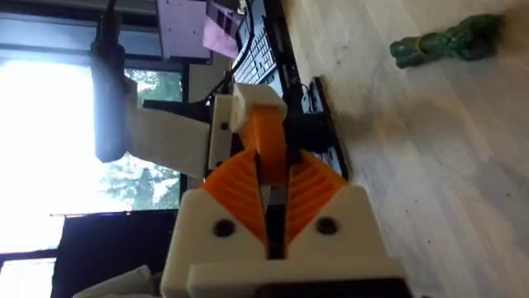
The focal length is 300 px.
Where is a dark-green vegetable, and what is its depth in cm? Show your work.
Pixel: (447, 41)
Edges: (391, 54), (499, 32)
Apparent size = √((499 - 391)² + (54 - 32)²) = 110 px
Real size ≈ 9.2 cm
Distance from the camera = focal length · real size / apparent size = 300 · 9.2 / 110 = 25.1 cm
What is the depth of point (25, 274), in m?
2.266
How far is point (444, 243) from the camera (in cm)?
26.9
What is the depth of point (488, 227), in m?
0.231
